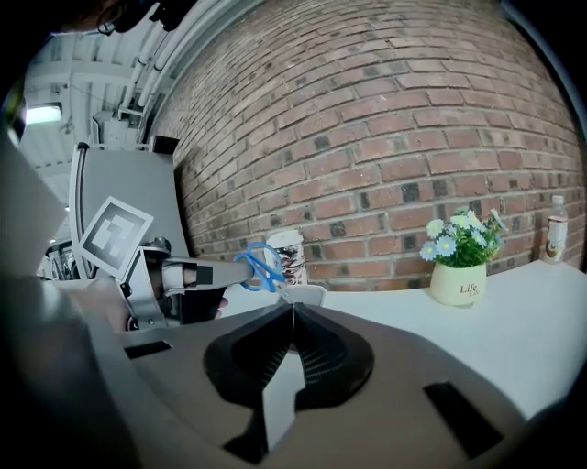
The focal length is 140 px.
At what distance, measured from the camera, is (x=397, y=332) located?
0.056m

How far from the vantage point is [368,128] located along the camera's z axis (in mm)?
259

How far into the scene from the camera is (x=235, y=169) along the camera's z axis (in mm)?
462

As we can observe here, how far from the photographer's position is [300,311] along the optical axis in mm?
95

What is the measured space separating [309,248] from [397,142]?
356 mm

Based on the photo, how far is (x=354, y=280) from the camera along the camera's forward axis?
1.170 ft

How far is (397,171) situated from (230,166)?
21.15 inches

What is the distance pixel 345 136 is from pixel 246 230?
431 millimetres

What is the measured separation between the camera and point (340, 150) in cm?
30.2

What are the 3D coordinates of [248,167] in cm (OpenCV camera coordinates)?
(-15.7, -23.9, 43.7)

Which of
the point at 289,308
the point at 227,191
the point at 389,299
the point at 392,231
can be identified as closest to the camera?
the point at 289,308

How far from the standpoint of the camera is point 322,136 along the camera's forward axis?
31.2 cm

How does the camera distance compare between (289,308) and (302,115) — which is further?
(302,115)

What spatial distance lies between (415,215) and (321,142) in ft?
0.963

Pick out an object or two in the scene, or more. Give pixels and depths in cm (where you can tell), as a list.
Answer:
- white-rimmed box [306,295]: 25.2 cm
- scissors [261,267]

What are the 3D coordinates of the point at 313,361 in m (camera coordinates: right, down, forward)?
(0.013, 0.085, 0.075)

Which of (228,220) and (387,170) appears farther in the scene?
(228,220)

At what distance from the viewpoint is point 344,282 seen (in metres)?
0.370
